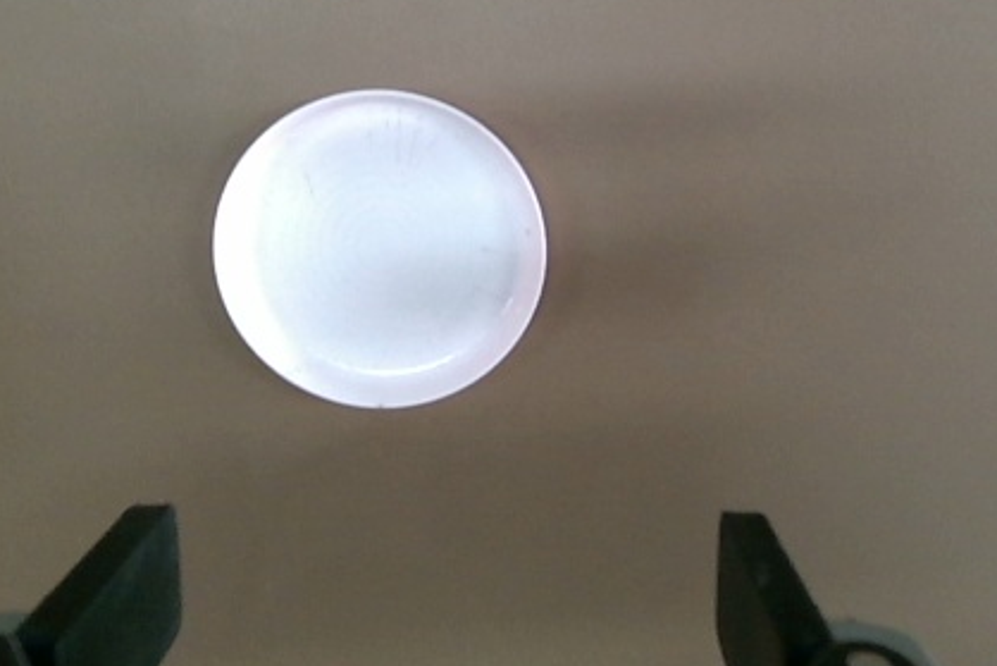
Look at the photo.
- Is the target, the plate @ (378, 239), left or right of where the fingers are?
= left
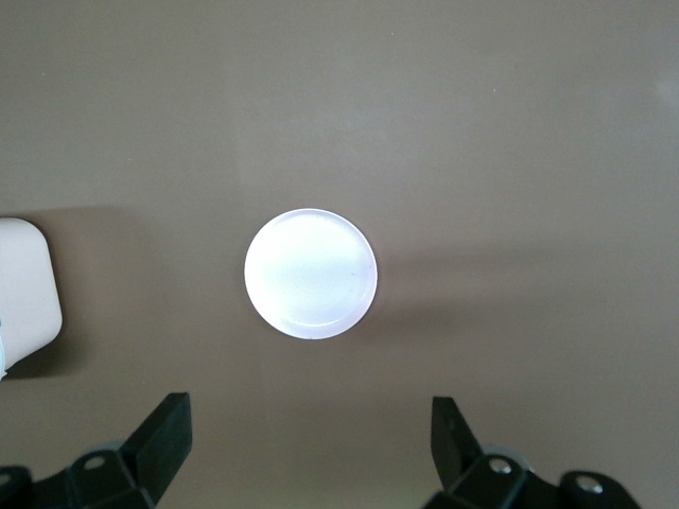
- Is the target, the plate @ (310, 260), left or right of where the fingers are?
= left
